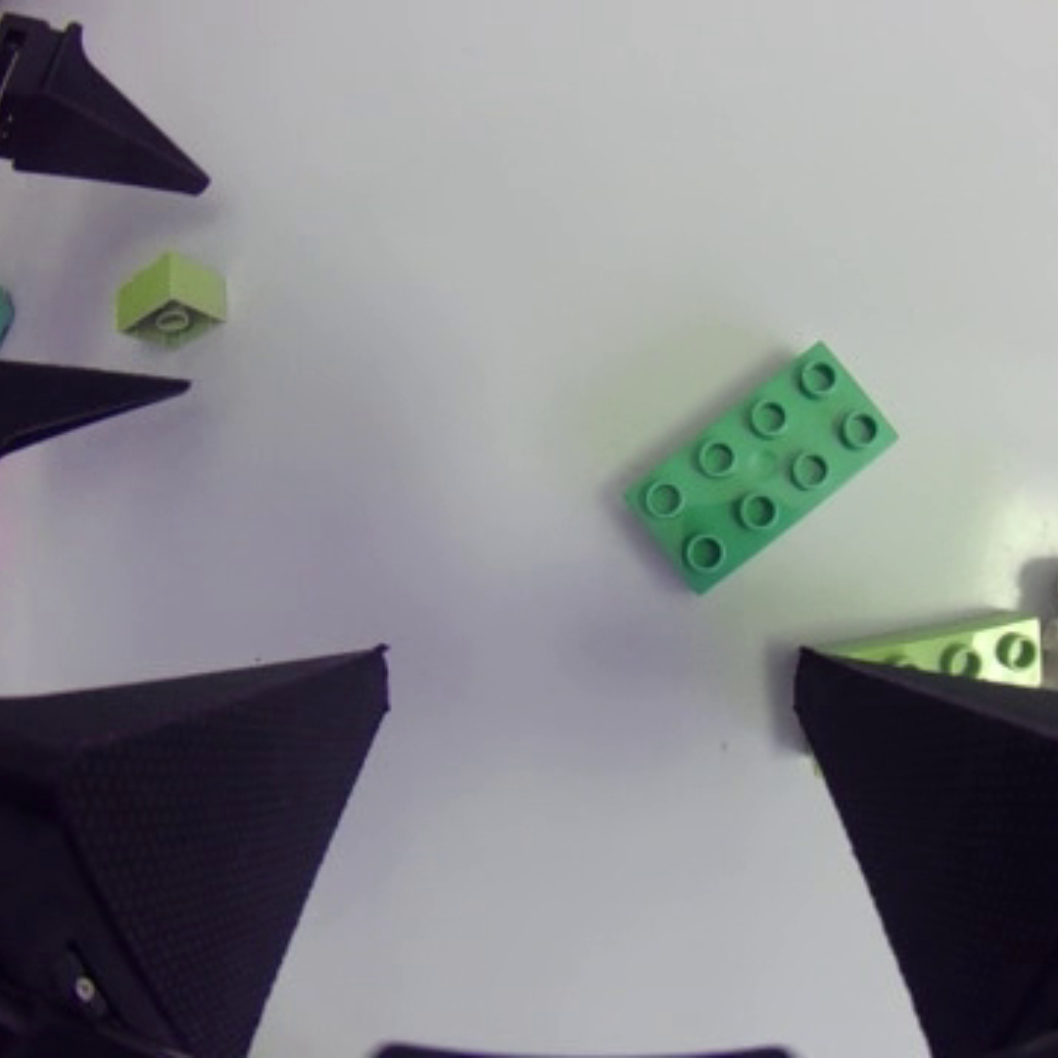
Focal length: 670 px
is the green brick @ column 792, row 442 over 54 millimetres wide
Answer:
No
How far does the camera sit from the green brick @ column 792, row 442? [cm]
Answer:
15.6 centimetres
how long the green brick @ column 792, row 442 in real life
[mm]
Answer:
63 millimetres
